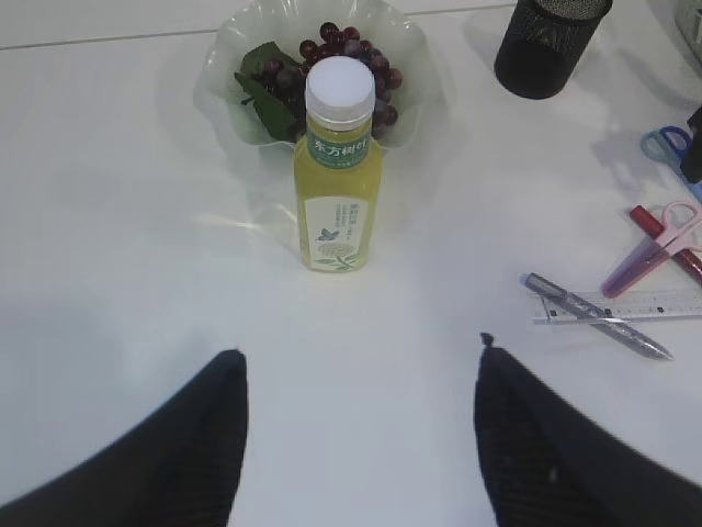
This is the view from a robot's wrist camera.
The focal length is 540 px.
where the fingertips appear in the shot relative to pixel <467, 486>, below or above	Above.
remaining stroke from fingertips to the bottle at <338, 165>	0.236 m.
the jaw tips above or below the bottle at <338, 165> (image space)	Below.
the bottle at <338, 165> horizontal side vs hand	Left.
